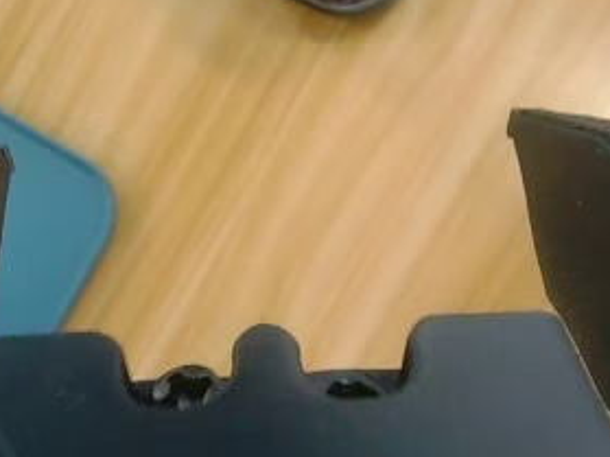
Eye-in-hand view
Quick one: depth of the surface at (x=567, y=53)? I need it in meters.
0.309 meters.

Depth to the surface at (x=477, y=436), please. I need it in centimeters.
5.2 centimeters.

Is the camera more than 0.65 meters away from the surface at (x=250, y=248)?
No.

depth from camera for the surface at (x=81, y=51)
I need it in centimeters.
36.2 centimeters.

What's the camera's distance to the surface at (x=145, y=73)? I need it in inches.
13.9 inches.

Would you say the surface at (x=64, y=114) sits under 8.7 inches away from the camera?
No.

